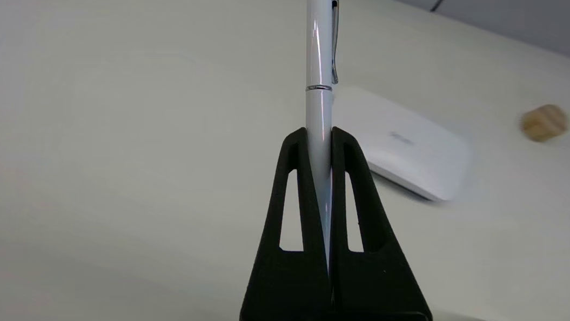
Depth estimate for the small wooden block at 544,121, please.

342 mm

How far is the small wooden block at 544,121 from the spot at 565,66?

115 mm

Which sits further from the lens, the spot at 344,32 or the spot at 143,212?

the spot at 344,32

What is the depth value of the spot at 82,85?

320 mm

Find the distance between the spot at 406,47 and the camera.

381 mm

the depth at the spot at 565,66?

401 mm

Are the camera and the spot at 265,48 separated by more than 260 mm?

yes

